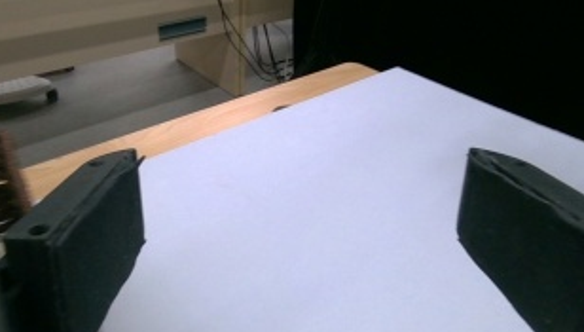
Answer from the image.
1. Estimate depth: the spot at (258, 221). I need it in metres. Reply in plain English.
The spot at (258, 221) appears at a camera distance of 0.411 metres.
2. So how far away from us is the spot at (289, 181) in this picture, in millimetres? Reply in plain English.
The spot at (289, 181) has a depth from the camera of 467 millimetres.
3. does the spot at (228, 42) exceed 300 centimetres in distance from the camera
No.
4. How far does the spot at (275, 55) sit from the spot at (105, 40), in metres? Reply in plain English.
Between the spot at (105, 40) and the spot at (275, 55), the distance is 0.895 metres.
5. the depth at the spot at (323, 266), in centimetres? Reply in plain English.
The spot at (323, 266) sits 37.2 centimetres from the camera.
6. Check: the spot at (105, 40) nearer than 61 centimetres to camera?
No.
